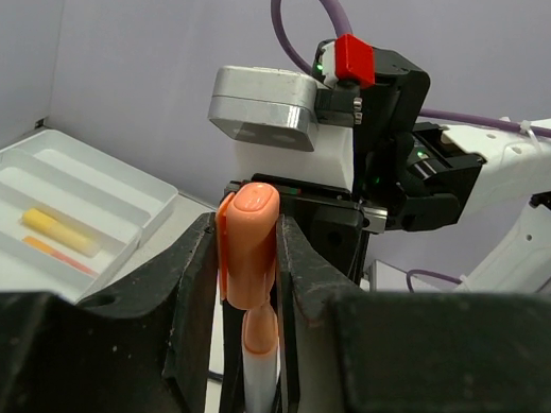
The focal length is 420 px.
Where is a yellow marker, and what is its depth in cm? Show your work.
Location: (38, 221)
Endpoints: (23, 213), (97, 250)
Size in the image = √((97 - 23)² + (250 - 213)²) = 83 px
Actual size ≈ 11.7 cm
Depth = focal length · actual size / size in the image = 420 · 11.7 / 83 = 59.2 cm
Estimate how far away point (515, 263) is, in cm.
46.1
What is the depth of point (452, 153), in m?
0.314
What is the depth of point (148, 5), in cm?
73.2
